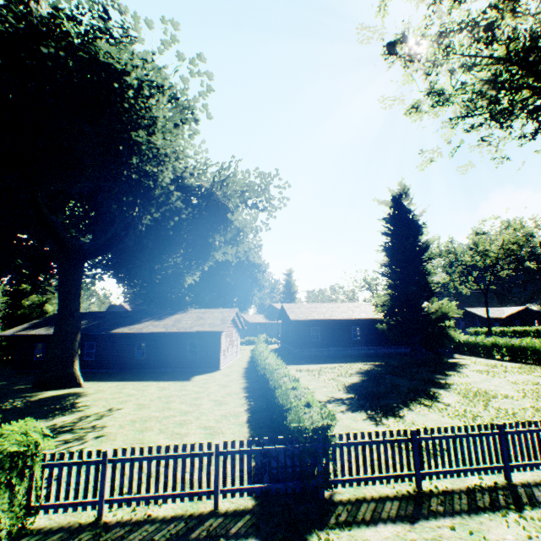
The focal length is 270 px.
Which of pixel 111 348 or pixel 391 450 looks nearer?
pixel 391 450

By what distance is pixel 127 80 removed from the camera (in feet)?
40.6

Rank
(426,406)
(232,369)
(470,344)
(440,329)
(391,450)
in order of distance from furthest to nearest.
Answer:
1. (470,344)
2. (440,329)
3. (232,369)
4. (426,406)
5. (391,450)

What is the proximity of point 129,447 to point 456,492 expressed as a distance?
32.5 ft

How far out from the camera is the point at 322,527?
18.4 ft

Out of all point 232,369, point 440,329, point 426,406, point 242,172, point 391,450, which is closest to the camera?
point 391,450

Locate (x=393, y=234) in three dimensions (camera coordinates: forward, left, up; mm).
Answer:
(31734, -14429, 4215)

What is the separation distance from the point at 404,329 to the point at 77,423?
96.4 feet

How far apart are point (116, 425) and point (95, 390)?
8.31 meters

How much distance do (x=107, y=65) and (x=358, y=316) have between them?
31.0 meters

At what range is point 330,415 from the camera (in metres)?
6.99

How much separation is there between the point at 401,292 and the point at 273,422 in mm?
23467

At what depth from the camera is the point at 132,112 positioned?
1402 cm

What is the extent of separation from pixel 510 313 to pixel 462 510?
2932 inches

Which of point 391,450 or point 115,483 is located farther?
point 391,450

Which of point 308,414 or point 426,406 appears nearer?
point 308,414

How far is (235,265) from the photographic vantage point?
44812mm

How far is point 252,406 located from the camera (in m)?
13.9

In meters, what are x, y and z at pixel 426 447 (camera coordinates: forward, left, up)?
(7.05, -4.07, -4.62)

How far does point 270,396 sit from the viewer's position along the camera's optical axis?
39.4 ft

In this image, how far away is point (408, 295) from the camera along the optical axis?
29.0m

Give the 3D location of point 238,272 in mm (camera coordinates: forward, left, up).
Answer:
(44031, 5160, -344)

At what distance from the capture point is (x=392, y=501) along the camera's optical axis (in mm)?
6355
